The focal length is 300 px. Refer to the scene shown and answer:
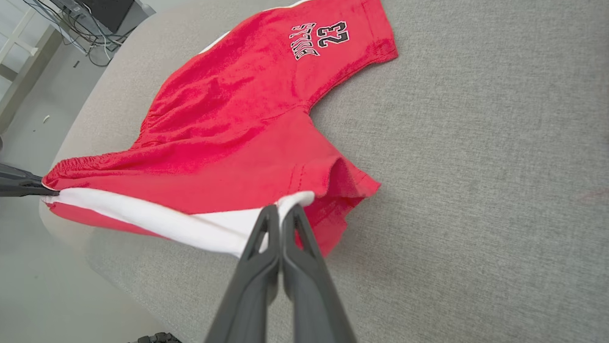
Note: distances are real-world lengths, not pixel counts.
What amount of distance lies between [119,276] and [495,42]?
45.2 centimetres

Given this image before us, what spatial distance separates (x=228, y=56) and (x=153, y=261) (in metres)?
0.255

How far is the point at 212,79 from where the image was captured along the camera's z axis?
0.338 metres

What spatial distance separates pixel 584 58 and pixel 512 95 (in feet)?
0.167

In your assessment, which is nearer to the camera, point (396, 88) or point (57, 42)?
point (396, 88)

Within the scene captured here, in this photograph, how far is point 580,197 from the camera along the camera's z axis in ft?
0.601

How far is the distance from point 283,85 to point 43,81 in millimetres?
2258

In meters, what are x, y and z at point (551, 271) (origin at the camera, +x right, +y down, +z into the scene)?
(0.140, 0.057, 0.176)

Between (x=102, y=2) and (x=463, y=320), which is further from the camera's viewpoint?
(x=102, y=2)

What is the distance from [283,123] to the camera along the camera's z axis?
0.280 meters

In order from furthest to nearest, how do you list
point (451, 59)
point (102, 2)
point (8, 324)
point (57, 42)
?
point (57, 42)
point (102, 2)
point (8, 324)
point (451, 59)

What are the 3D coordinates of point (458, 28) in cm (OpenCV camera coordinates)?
(13.2, -12.3, 27.3)

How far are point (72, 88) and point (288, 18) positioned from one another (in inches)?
69.48

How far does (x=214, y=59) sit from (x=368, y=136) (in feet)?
0.705

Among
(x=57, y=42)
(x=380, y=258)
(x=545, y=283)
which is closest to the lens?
(x=545, y=283)

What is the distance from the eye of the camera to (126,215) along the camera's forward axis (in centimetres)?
21.7

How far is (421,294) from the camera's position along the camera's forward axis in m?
0.199

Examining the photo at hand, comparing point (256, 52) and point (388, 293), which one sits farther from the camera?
point (256, 52)

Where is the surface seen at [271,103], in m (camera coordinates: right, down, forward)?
(-0.034, -0.068, 0.302)

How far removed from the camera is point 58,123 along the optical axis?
145.8 cm

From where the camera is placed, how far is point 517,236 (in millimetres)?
189

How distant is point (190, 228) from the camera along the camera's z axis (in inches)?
6.79

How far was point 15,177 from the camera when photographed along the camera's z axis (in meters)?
0.264
